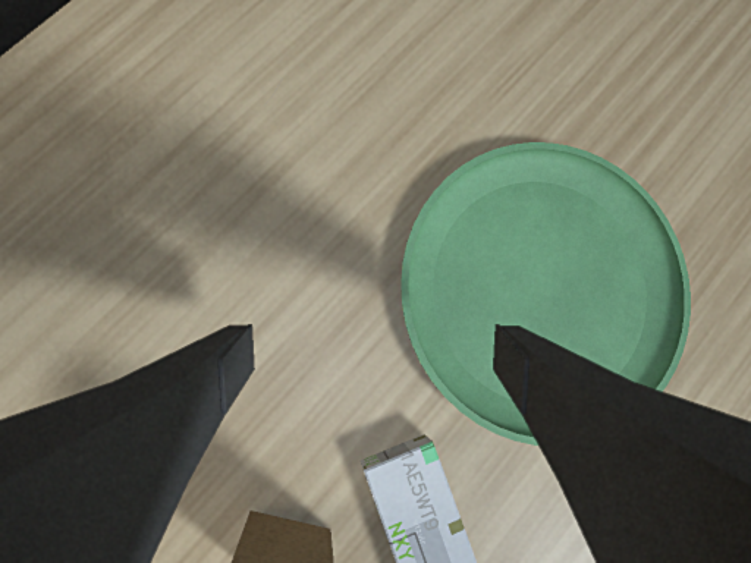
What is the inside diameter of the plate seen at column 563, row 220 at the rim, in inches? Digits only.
5.2

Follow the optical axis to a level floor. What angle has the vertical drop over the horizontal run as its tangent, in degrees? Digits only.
80

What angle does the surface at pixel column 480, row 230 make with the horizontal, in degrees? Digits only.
0

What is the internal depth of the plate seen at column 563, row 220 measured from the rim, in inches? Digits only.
0.3

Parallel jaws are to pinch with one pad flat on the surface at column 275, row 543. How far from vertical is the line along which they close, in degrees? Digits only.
90

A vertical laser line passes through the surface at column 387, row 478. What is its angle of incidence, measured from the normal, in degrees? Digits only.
0

